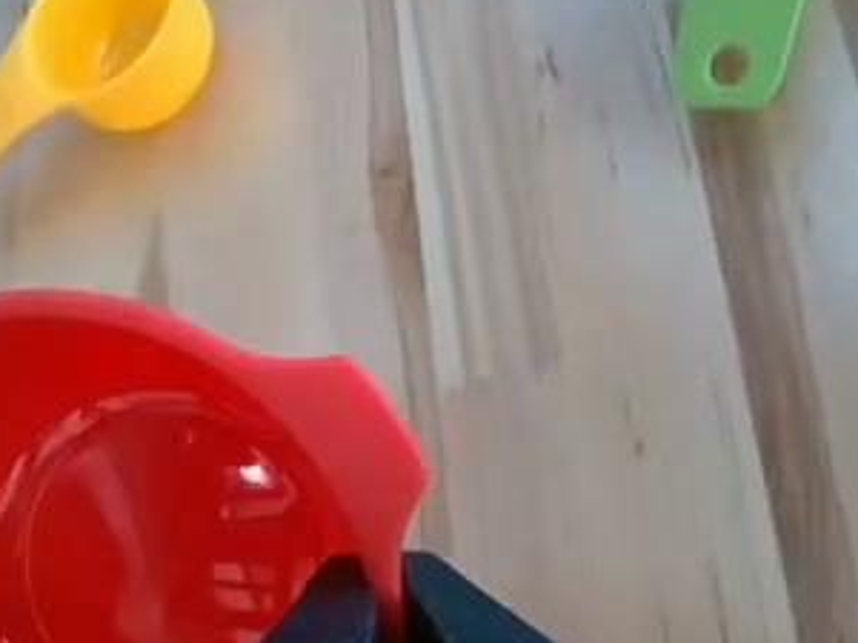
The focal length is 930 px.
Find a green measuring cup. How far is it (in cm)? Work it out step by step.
Pixel: (747, 10)
Endpoints: (683, 0), (801, 19)
Apparent size = √((801 - 683)² + (19 - 0)²) = 120 px
Actual size ≈ 3.2 cm
Depth = focal length · actual size / apparent size = 930 · 3.2 / 120 = 24.8 cm
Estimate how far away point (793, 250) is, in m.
0.259
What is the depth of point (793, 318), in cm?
25.4
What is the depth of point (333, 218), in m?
0.328
